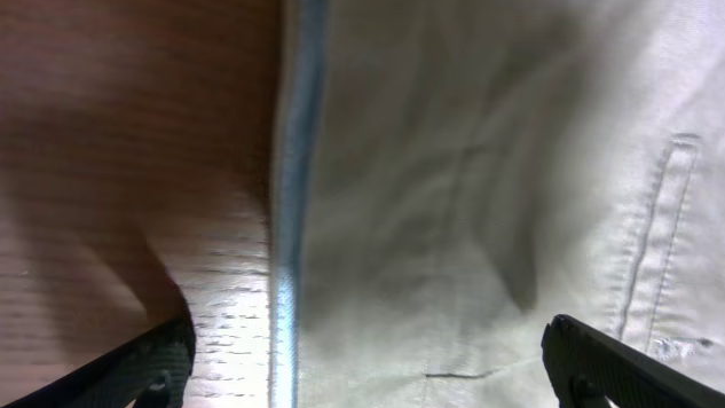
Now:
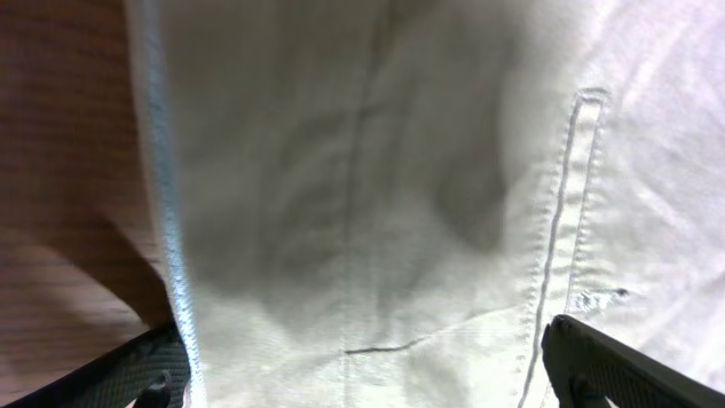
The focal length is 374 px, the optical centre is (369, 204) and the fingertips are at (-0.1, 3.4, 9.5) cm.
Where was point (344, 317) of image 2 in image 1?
[428, 342]
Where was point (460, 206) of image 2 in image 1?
[541, 243]
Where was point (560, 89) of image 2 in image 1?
[654, 135]
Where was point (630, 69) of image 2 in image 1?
out of view
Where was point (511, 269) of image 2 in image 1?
[588, 308]
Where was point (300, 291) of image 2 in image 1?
[392, 314]
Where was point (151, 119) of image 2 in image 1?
[284, 149]
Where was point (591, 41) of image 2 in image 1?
[691, 90]
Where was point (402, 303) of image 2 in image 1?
[483, 332]
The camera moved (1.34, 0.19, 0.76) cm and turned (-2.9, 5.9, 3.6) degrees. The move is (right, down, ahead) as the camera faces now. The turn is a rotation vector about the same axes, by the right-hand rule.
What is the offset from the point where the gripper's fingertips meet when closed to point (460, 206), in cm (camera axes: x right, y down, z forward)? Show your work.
Match in image 1: (541, 243)
Lens distortion: small
Corrected for the turn = (541, 243) rotated by (2.9, -5.9, -3.6) degrees = (497, 214)
Disparity in x = 497 − 460 = 37 px
Pixels from centre = 497 − 369 = 128 px
Depth = (focal length × move right − pixels from centre × move ahead) ÷ disparity = (374 × 1.34 − 128 × 0.76) ÷ 37 = (501.16 − 97.28) ÷ 37 = 403.88 ÷ 37 = 10.9 cm
Right of the camera = (x − centre x) × depth ÷ focal length = (460 − 369) × 10.9 ÷ 374 = 2.7 cm
Down from the camera = (y − centre y) × depth ÷ focal length = (206 − 204) × 10.9 ÷ 374 = 0.1 cm
From the fingertips = (right, down, depth) − fingertips = (2.7, 0.1, 10.9) − (-0.1, 3.4, 9.5) = (2.8, -3.3, 1.4) cm
Between the fingers? no
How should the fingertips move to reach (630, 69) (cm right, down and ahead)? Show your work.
Match in image 1: out of view, so can't triangulate
Estimated depth ≈ 11.6 cm
Right of the camera ≈ 8.2 cm
Down from the camera ≈ -4.3 cm
From the fingertips = (right, down, depth) − fingertips = (8.2, -4.3, 11.6) − (-0.1, 3.4, 9.5) = (8.3, -7.7, 2.1) cm
Between the fingers? no
